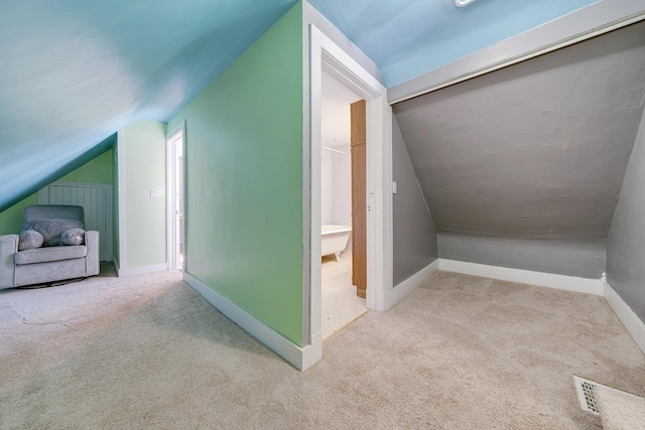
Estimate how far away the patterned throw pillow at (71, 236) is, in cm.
269.3
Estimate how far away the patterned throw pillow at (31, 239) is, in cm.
244.8
